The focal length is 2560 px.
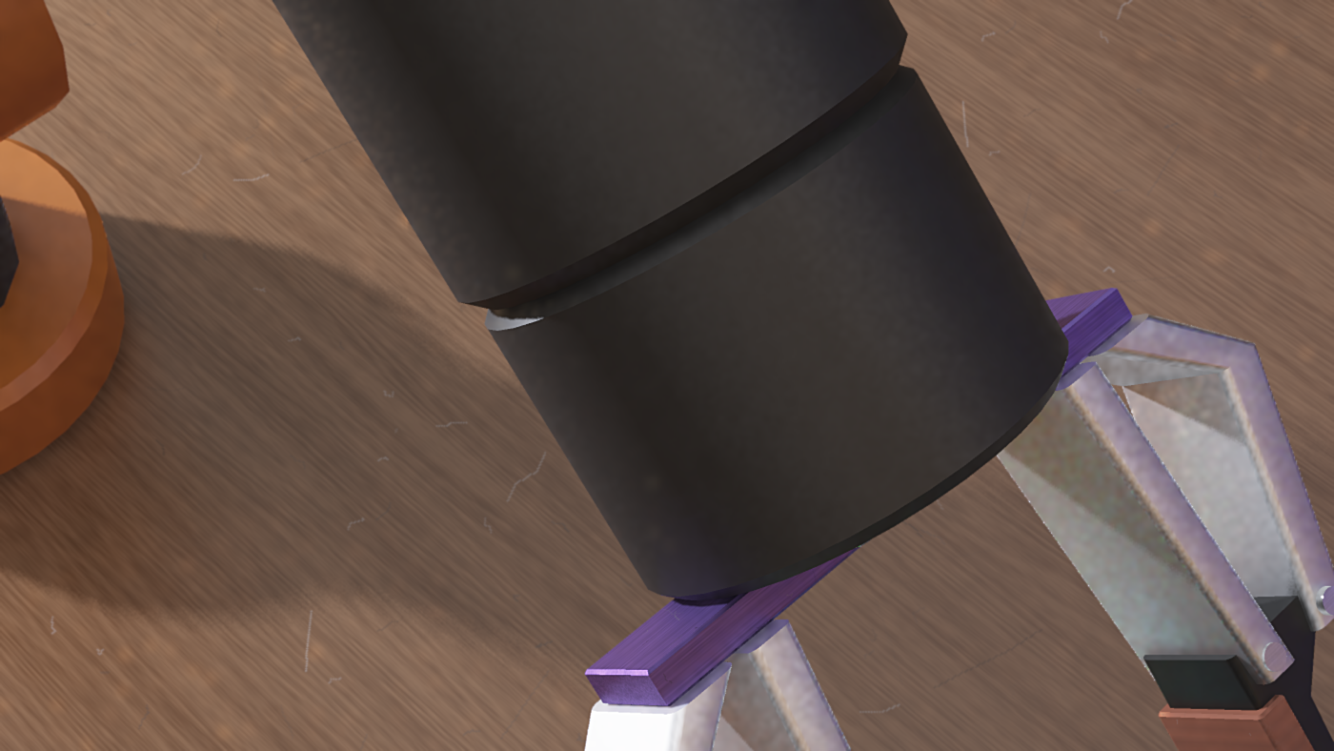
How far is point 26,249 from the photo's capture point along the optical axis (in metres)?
0.80

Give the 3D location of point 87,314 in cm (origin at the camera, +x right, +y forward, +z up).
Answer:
(-17.7, 78.2, 1.8)

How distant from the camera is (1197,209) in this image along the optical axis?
83.9 cm

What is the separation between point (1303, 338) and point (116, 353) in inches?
14.71

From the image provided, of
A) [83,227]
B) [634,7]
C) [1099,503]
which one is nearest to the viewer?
[634,7]

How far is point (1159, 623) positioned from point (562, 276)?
12.3cm

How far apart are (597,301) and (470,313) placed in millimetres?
487

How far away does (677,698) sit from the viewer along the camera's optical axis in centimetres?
34.6

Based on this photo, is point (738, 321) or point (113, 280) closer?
point (738, 321)

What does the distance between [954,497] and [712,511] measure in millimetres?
437

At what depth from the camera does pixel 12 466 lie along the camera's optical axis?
782mm

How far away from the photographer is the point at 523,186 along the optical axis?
1.087ft

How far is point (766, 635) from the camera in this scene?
0.35 metres

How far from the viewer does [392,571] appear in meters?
0.76

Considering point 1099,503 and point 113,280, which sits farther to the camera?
point 113,280

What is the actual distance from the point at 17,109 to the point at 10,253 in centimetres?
7.7

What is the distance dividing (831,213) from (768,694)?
67 millimetres

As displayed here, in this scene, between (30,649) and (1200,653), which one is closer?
(1200,653)

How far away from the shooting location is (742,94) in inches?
12.90

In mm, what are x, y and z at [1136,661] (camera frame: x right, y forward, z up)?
(135, 737, -82)

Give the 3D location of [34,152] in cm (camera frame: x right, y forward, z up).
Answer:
(-20.2, 82.1, 7.2)

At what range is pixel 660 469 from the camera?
1.131 feet

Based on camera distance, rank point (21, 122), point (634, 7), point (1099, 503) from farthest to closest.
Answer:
point (21, 122)
point (1099, 503)
point (634, 7)
